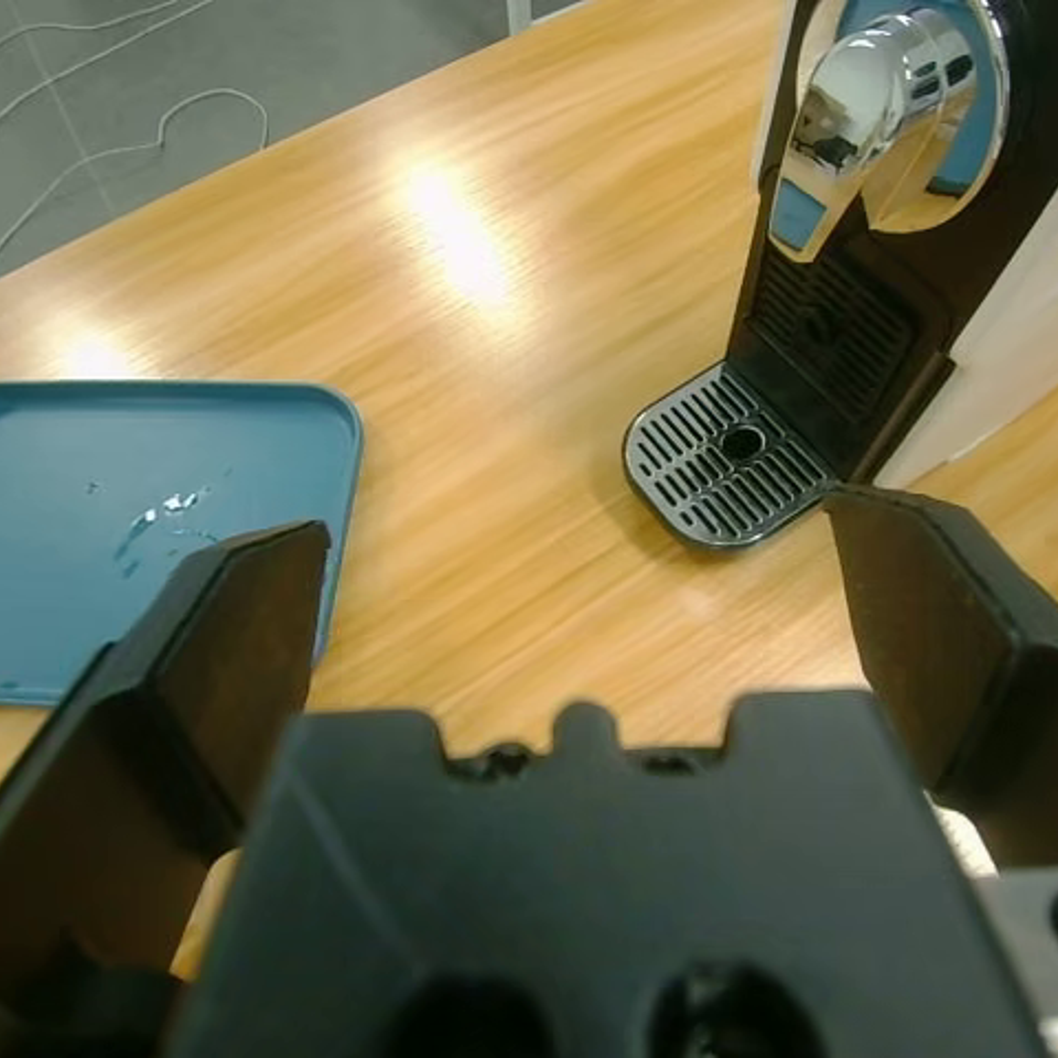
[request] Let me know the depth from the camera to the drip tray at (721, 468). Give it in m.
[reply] 0.293 m
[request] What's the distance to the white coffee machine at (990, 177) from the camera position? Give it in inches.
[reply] 6.2 in
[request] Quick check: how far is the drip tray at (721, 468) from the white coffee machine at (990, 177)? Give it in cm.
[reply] 14.7 cm
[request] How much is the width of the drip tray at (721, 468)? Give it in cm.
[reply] 8.1 cm
